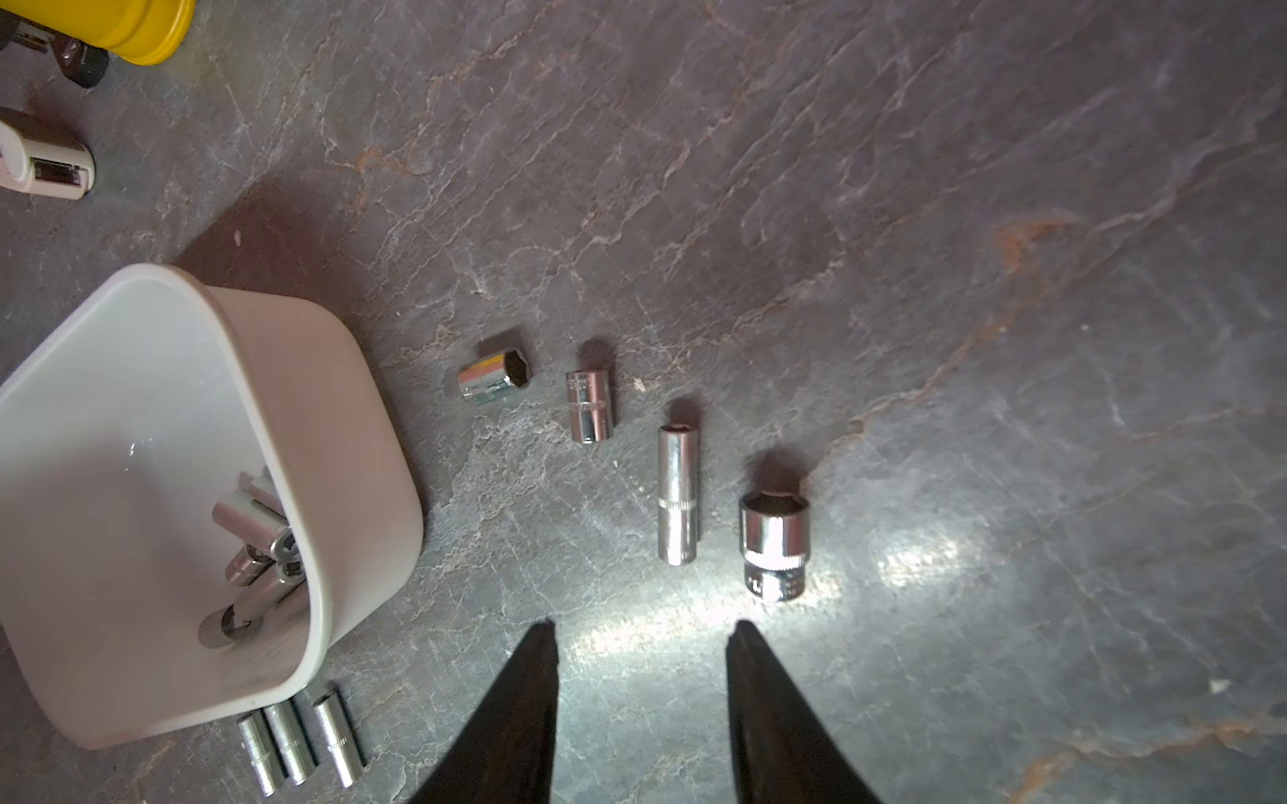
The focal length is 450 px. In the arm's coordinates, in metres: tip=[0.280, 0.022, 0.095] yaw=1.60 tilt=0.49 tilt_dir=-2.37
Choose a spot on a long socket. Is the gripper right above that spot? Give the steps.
Long socket: at (676, 437)
Going straight down, the gripper lands at: (713, 509)
Error right in the picture ≈ -0.011 m
Error up in the picture ≈ 0.028 m
Picture right, in the arm's axes = (cos(yaw), sin(yaw)) = (cos(1.60), sin(1.60)) = (-0.029, 1.000)
Picture up, in the arm's axes = (-sin(yaw), cos(yaw)) = (-1.000, -0.029)
Move = error right * picture right + error up * picture up = -0.011 * (-0.029, 1.000) + 0.028 * (-1.000, -0.029) = (-0.028, -0.012) m
Goal = tip + move = (0.280, 0.022) + (-0.028, -0.012) = (0.252, 0.010) m
Distance to move = sqrt((-0.028)^2 + (-0.012)^2) = 0.030 m
Lined up (within 0.02 m)? 0.030 >= 0.02, so no
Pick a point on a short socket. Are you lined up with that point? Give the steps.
Short socket: at (775, 512)
Going straight down, the gripper lands at: (713, 509)
Error right in the picture ≈ 0.024 m
Error up in the picture ≈ 0.007 m
Picture right, in the arm's axes = (cos(yaw), sin(yaw)) = (cos(1.60), sin(1.60)) = (-0.029, 1.000)
Picture up, in the arm's axes = (-sin(yaw), cos(yaw)) = (-1.000, -0.029)
Move = error right * picture right + error up * picture up = 0.024 * (-0.029, 1.000) + 0.007 * (-1.000, -0.029) = (-0.008, 0.024) m
Goal = tip + move = (0.280, 0.022) + (-0.008, 0.024) = (0.272, 0.046) m
Distance to move = sqrt((-0.008)^2 + 0.024^2) = 0.025 m
Lined up (within 0.02 m)? 0.025 >= 0.02, so no
